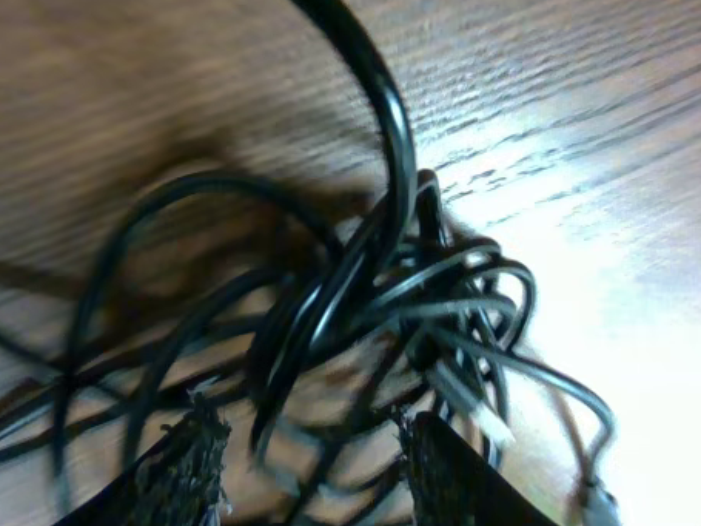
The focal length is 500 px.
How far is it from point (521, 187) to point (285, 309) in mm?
67

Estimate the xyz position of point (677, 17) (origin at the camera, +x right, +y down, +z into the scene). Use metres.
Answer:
(0.078, -0.059, 0.122)

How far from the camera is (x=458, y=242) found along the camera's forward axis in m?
0.127

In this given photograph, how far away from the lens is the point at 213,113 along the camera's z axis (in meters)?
0.089

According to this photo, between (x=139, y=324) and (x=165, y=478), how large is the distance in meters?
0.045

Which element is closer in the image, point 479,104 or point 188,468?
point 188,468

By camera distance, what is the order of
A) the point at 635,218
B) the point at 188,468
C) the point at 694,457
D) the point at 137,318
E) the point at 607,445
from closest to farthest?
1. the point at 188,468
2. the point at 137,318
3. the point at 635,218
4. the point at 607,445
5. the point at 694,457

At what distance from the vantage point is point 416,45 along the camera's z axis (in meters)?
0.099

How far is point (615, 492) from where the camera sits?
0.240 meters

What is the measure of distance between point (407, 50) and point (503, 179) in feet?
0.138

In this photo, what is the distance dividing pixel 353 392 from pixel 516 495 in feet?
0.242

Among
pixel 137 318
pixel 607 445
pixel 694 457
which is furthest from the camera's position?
pixel 694 457

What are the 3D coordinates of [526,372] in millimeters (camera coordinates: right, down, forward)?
(53, 33, 155)

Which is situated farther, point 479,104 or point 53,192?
point 479,104

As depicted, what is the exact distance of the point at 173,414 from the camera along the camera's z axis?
0.116 m

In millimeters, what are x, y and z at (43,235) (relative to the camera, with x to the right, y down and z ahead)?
(-55, -5, 87)

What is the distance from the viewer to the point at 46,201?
8.4cm

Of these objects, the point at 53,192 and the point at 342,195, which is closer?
the point at 53,192

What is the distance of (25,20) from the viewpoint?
7.2 centimetres

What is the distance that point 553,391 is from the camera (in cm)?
17.8

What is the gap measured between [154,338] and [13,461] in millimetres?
42

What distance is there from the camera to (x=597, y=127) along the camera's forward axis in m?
0.129

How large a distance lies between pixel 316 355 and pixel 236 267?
0.084 feet
